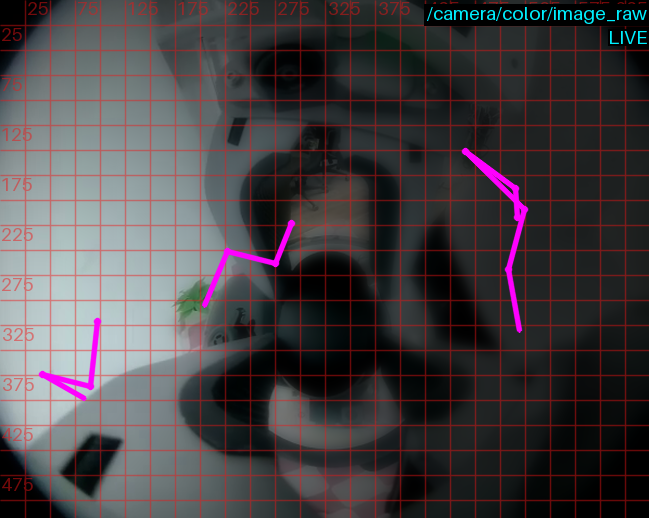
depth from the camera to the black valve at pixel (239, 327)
11.8 centimeters
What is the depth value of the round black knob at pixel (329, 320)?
8.6 centimeters
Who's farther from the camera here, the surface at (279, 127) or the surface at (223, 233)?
the surface at (223, 233)
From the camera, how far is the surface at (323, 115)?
5.8 centimeters
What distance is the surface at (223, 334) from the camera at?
11.5 centimeters
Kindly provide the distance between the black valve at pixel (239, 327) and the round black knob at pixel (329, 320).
8.0 centimeters
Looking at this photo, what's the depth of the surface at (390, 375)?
6.7 centimeters
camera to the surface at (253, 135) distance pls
6.5 centimeters
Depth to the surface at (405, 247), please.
9.7 centimeters
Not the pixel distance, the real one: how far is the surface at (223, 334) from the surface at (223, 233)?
8.3 centimeters
